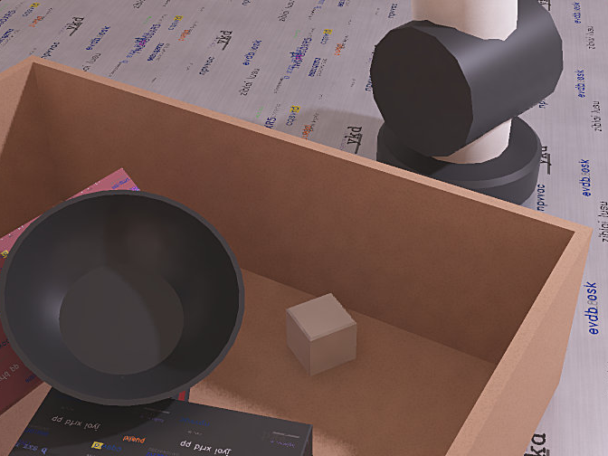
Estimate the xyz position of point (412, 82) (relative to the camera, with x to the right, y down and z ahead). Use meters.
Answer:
(0.077, -0.104, 0.676)

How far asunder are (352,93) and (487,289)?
352 mm

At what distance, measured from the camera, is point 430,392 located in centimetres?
57.1

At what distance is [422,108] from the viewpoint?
2.228 feet

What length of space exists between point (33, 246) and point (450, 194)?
22.6cm

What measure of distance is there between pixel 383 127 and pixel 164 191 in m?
0.192

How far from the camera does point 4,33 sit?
0.967 metres

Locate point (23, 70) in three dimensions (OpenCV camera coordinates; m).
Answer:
(-0.191, -0.108, 0.656)

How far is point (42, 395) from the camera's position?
1.881ft

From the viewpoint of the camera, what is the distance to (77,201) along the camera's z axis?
0.500m

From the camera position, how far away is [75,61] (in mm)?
919

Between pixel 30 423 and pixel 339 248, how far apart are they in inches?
8.86

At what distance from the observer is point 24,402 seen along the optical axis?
1.869 feet

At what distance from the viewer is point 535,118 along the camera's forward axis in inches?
32.59

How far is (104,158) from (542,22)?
33.0 centimetres

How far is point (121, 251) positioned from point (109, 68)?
42.8cm

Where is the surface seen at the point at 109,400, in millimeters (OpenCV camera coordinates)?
(-91, 81, 449)

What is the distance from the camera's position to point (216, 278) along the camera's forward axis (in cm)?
50.8
